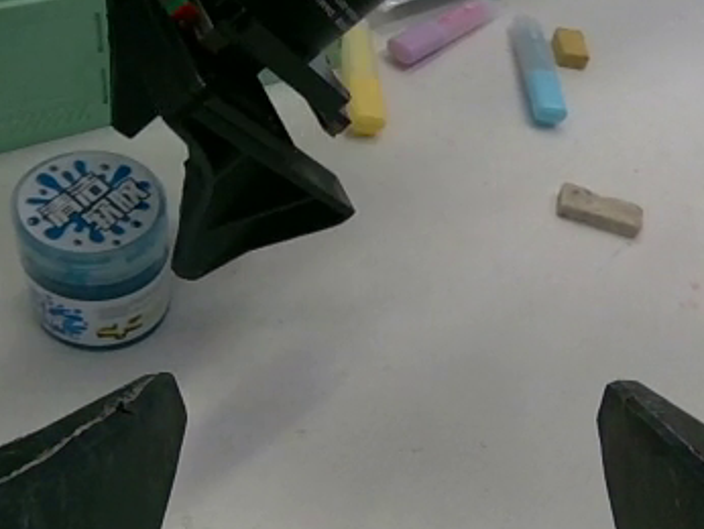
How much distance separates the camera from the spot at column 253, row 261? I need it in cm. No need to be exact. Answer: roughly 44 cm
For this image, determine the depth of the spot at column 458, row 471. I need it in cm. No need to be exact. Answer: roughly 38 cm
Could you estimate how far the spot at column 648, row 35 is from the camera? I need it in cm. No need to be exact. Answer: roughly 66 cm
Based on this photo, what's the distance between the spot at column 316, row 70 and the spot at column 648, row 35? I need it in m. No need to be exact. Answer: roughly 0.47 m
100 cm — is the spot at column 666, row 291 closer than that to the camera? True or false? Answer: true
